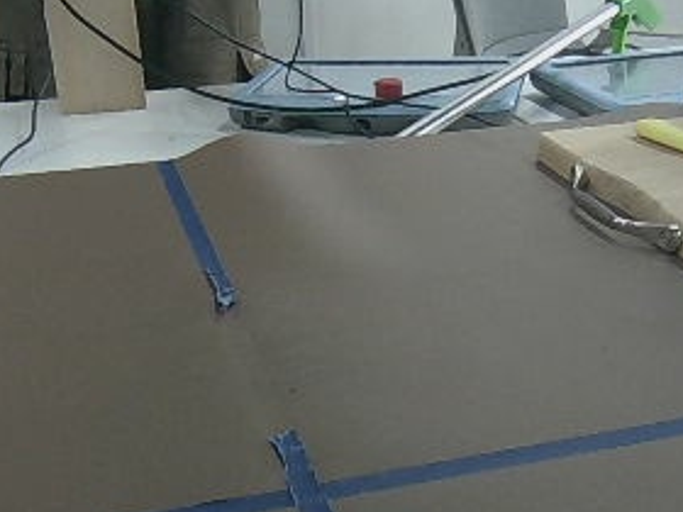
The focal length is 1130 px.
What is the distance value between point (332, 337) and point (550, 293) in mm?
103

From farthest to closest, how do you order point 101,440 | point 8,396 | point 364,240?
1. point 364,240
2. point 8,396
3. point 101,440

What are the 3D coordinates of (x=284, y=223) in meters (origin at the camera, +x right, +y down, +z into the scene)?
(-0.030, -0.017, 0.602)

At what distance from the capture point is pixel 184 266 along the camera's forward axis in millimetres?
546

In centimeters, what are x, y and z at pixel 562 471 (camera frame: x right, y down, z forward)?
(7.1, 7.0, 35.9)

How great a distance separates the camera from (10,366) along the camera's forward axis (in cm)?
45.1

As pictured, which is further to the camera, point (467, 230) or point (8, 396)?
point (467, 230)

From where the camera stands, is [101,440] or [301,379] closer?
[101,440]

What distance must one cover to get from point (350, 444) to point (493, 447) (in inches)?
1.92

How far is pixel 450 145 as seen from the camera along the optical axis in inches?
28.89

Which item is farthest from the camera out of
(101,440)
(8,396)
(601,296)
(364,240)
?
(364,240)

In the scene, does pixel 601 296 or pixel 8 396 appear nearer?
pixel 8 396

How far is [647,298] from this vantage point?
19.21 inches

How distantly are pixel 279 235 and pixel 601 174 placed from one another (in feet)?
0.58

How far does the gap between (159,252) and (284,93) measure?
2.210 feet

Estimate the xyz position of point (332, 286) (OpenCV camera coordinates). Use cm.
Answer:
(-0.4, 1.4, 51.5)

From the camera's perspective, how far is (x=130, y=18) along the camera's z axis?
1.27 m

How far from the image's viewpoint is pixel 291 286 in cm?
51.7

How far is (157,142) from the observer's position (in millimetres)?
1176

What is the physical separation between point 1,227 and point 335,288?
0.20 meters

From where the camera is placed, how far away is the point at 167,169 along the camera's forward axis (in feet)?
2.30

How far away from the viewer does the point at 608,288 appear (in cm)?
49.9

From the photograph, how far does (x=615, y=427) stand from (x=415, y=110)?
0.78 meters
